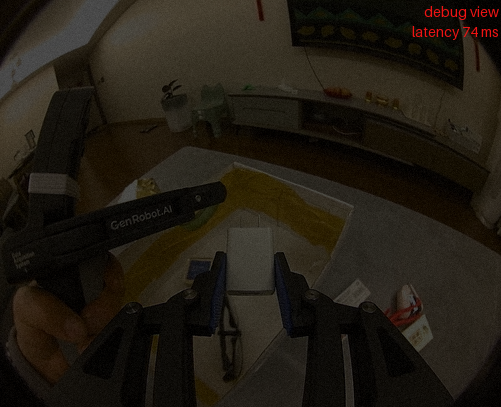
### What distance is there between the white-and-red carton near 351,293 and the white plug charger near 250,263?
approximately 23.2 centimetres

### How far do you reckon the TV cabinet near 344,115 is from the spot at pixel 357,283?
approximately 154.6 centimetres

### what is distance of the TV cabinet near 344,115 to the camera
approximately 134.7 centimetres

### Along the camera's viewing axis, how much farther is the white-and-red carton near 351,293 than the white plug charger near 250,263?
approximately 13.5 centimetres

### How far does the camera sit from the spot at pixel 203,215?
approximately 16.8 centimetres

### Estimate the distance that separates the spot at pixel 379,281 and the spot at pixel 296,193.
approximately 21.9 centimetres

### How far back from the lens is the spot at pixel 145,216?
approximately 8.4 centimetres

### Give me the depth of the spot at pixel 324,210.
approximately 27.3 centimetres

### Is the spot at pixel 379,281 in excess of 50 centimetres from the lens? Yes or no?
no

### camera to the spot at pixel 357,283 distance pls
approximately 25.7 centimetres

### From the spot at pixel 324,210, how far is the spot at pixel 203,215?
approximately 18.6 centimetres

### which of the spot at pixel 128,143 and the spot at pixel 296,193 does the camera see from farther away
the spot at pixel 128,143

